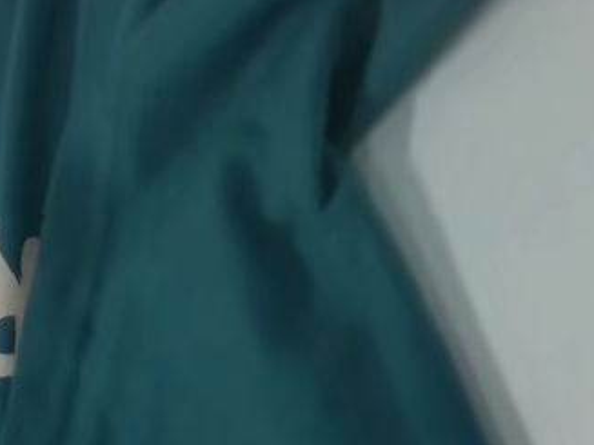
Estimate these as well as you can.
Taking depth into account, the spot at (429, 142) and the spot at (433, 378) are 6.2 centimeters apart.
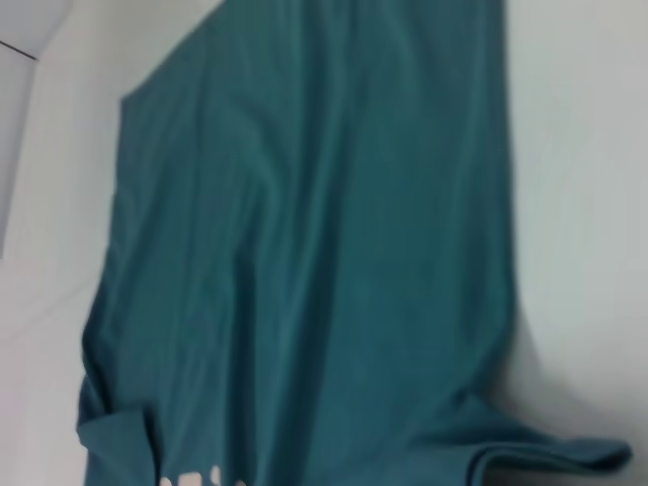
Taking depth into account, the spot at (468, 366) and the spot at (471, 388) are 1.1 centimeters apart.
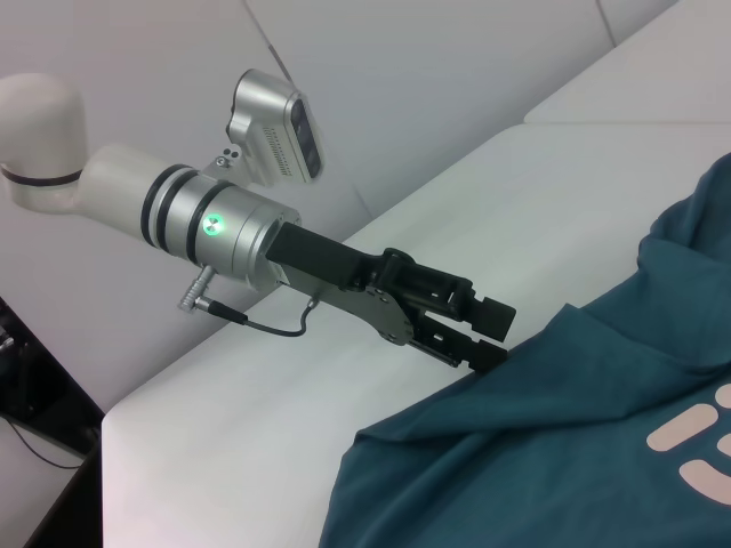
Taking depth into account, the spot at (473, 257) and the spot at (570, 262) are 10.8 centimeters apart.
